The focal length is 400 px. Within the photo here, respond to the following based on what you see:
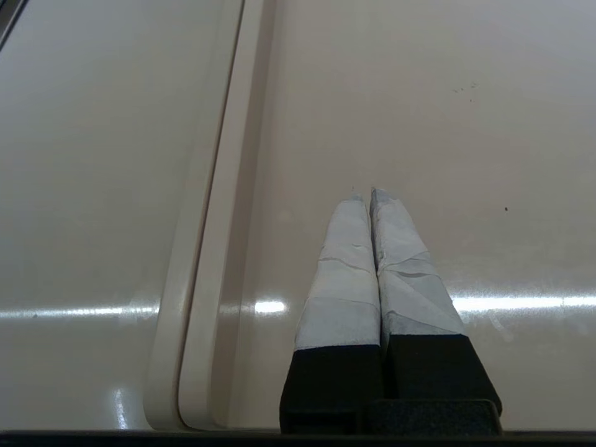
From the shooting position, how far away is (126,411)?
20.5 centimetres

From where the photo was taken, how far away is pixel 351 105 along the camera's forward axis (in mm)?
264

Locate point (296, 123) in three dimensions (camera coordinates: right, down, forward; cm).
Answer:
(0.0, -6.6, 26.7)

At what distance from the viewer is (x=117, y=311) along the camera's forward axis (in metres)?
0.229

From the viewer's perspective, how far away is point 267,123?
27.1 centimetres

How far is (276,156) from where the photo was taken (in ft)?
0.847

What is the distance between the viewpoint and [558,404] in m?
0.165

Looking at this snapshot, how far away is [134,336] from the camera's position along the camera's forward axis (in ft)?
0.724

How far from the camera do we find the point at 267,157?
0.846 ft

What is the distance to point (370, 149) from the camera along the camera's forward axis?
24.6 cm
